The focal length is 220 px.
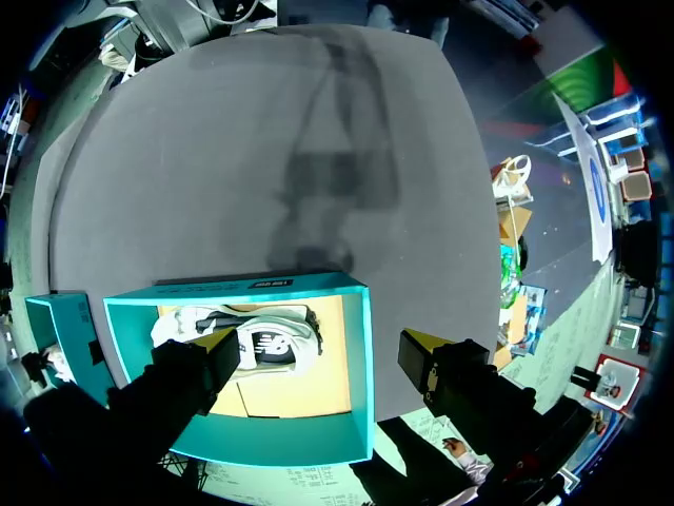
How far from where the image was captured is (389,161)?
0.37 meters

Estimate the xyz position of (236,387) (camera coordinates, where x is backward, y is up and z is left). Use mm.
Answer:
(-341, -256, 177)

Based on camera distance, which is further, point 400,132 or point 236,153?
point 400,132

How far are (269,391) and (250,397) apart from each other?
0.147 ft

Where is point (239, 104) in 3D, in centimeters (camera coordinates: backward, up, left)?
(-34.0, 28.7, 17.5)

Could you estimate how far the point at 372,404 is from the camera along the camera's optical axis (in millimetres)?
233

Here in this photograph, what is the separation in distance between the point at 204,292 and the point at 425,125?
0.49 m

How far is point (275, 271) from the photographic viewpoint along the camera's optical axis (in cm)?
35.5

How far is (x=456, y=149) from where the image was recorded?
0.39 m

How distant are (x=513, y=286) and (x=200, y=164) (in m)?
1.30

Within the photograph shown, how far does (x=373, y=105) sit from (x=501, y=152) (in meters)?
1.70

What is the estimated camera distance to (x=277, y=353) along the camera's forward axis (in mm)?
295

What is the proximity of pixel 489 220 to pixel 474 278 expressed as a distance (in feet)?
0.45

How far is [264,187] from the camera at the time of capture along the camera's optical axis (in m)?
0.35

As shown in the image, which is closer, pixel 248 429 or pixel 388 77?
pixel 248 429

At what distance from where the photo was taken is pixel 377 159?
371 millimetres

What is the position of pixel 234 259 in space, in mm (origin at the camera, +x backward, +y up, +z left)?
(-348, -13, 158)

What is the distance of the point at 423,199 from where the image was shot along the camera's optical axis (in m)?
0.38

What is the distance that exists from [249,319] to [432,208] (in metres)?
0.37

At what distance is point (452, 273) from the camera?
1.283ft
